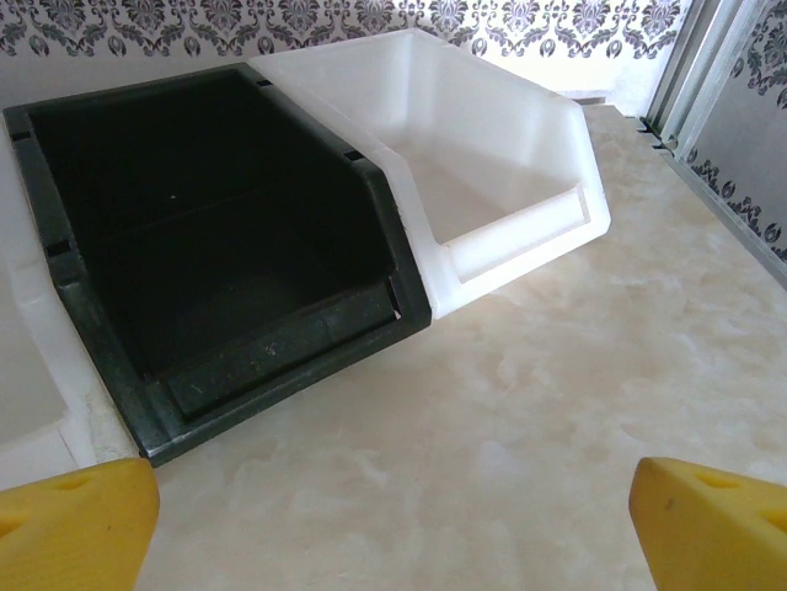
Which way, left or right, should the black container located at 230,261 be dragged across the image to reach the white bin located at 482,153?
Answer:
Right.
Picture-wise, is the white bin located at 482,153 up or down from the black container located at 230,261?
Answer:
Up.
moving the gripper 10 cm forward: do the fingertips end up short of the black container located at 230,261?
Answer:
Yep.
